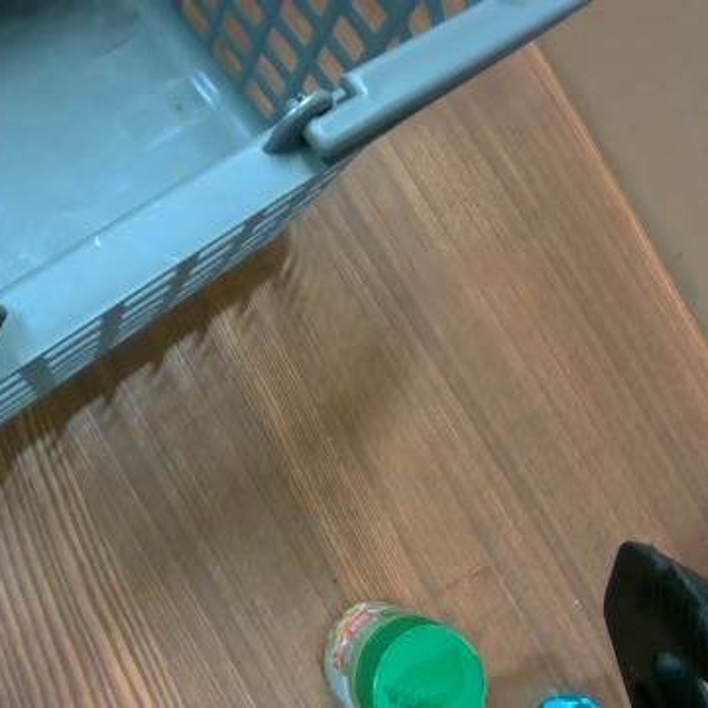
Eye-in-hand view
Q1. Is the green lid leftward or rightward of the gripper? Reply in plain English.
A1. Compared with the jaws, the green lid is off to the right.

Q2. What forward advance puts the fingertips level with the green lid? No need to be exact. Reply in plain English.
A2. For the fingertips to be even with the green lid, the arm must advance 15 cm.

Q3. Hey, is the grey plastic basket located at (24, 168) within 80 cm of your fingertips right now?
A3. Yes.

